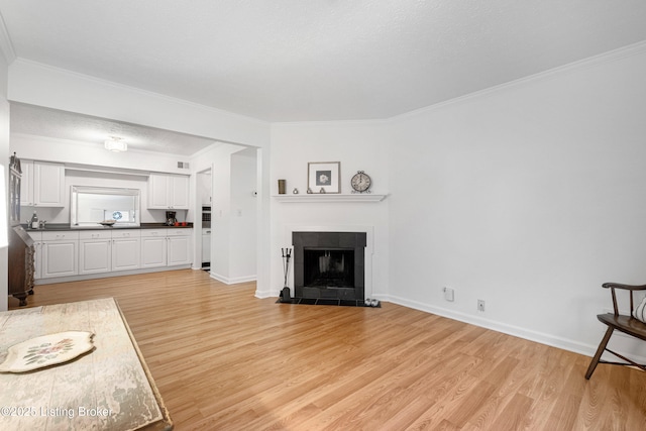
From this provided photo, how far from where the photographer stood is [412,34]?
7.29 ft

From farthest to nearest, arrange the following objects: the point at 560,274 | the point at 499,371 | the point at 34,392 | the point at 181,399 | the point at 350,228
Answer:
1. the point at 350,228
2. the point at 560,274
3. the point at 499,371
4. the point at 181,399
5. the point at 34,392

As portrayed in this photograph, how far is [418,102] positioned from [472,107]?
1.95ft

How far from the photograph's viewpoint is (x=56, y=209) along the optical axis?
543 centimetres

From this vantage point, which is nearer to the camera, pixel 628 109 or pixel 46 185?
pixel 628 109

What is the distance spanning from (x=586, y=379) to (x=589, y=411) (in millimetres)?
433

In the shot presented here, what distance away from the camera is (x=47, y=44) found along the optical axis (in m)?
2.37

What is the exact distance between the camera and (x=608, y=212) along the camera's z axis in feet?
8.01

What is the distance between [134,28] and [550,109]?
11.5ft

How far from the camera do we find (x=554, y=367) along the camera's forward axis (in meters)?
2.31

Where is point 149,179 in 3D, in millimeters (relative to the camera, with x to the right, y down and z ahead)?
(-3584, -752, 6184)

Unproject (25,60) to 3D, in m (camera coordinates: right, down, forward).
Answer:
(-2.57, -1.34, 2.58)

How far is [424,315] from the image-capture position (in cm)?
349

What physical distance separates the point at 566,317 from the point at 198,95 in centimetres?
422

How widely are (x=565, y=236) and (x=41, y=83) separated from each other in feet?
15.9

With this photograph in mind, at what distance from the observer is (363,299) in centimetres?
400

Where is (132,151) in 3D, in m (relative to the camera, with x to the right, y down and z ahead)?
(-3.75, -1.25, 5.88)

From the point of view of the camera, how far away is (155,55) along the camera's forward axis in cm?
250

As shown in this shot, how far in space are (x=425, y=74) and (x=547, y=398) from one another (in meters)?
2.72

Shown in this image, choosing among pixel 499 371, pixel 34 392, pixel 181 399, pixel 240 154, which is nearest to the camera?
pixel 34 392

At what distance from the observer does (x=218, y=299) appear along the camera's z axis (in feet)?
13.7

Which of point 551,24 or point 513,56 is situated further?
point 513,56

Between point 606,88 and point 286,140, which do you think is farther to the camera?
point 286,140
